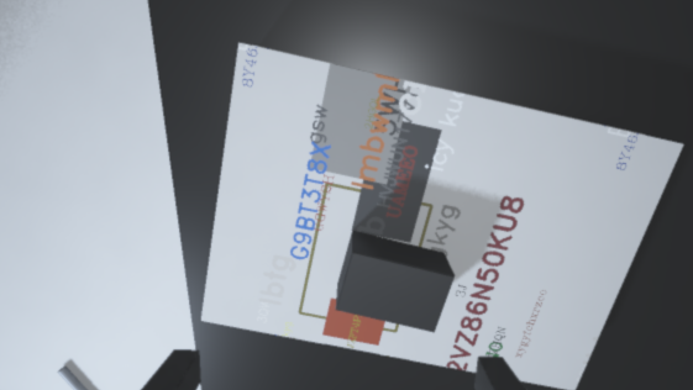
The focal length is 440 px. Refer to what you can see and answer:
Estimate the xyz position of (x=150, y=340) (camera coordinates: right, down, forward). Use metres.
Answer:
(-0.128, 0.095, 0.288)

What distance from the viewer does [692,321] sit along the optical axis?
27.8cm

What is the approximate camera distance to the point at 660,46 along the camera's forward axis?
0.231 metres

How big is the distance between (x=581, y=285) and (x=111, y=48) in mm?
284

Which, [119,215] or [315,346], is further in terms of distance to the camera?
[315,346]

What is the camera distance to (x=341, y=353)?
289 mm

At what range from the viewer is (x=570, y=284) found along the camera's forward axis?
23.9cm

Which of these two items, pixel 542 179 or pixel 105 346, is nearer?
pixel 542 179

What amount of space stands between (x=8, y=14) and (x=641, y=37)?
0.333m

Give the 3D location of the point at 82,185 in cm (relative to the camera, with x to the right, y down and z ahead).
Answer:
(-15.4, -0.5, 25.9)

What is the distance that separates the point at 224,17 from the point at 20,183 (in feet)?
0.509

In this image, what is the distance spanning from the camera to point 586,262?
0.235m

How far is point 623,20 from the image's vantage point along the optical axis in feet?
0.747

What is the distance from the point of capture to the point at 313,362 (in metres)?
0.291

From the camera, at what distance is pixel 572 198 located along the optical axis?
0.736 feet

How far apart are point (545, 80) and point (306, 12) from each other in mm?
133

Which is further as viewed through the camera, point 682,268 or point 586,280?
point 682,268
